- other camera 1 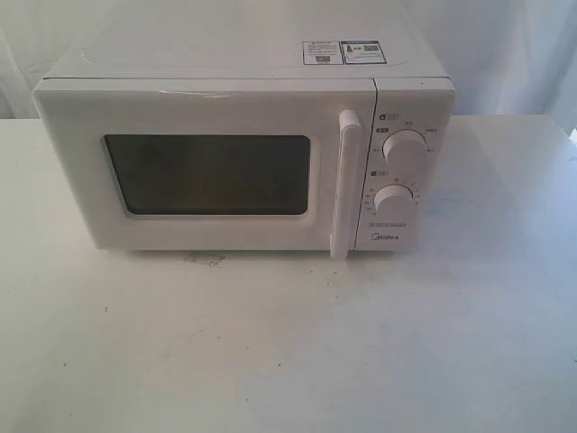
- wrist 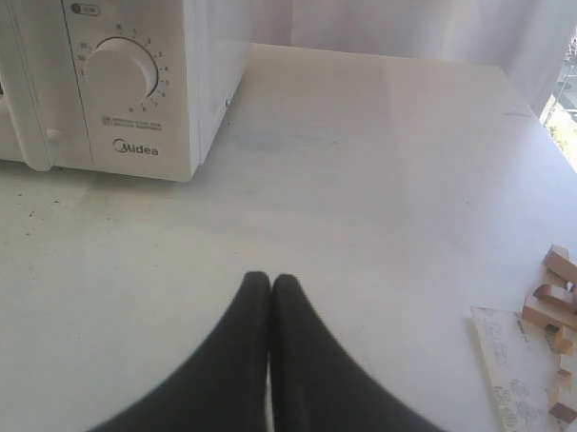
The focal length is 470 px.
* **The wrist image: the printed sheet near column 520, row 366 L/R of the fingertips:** Right.
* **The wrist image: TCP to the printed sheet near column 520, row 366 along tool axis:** 11.8 cm.
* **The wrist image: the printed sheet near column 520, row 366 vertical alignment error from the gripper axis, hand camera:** Down 12.5 cm.
